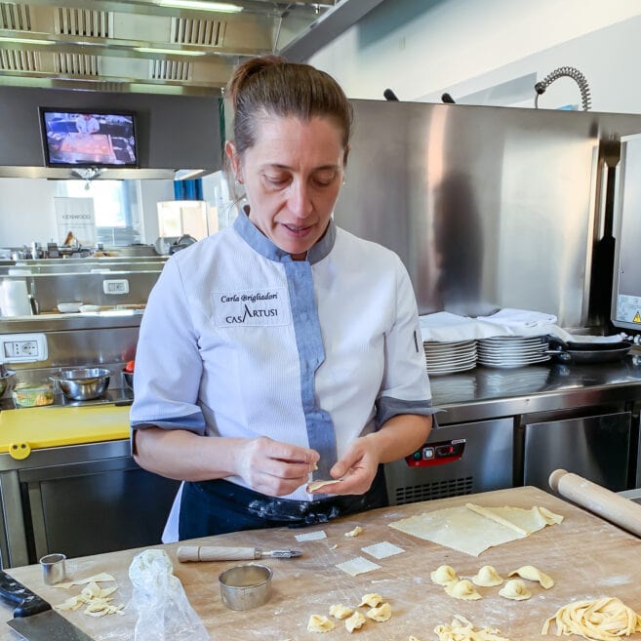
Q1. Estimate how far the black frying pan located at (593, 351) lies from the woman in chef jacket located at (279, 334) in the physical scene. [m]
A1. 1.41 m

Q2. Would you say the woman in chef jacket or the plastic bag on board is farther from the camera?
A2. the woman in chef jacket

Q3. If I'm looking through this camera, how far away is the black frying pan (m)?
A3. 2.89 m

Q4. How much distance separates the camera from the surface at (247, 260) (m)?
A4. 1.73 m

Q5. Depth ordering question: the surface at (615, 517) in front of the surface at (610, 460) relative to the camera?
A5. yes

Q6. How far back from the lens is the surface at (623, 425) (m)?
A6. 2.68 m

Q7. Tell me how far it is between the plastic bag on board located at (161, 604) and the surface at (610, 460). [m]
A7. 1.59 m

